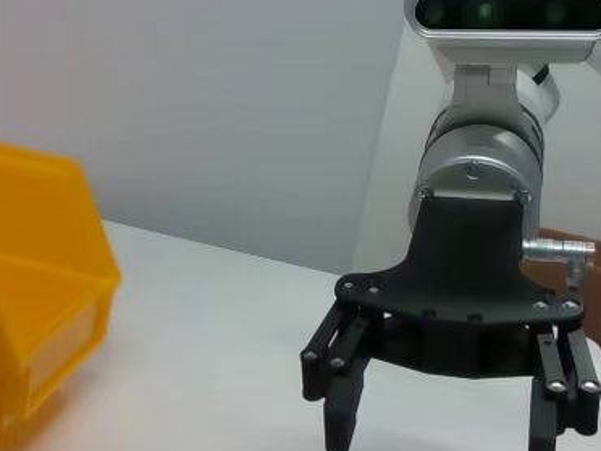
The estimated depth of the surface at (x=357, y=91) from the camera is 94.0 cm.
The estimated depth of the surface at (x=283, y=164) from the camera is 94.8 cm.
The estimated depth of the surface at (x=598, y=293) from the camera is 253.6 cm.
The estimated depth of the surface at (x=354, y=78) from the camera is 93.7 cm.
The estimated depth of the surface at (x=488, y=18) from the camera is 43.6 cm.
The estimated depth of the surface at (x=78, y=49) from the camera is 89.8 cm.
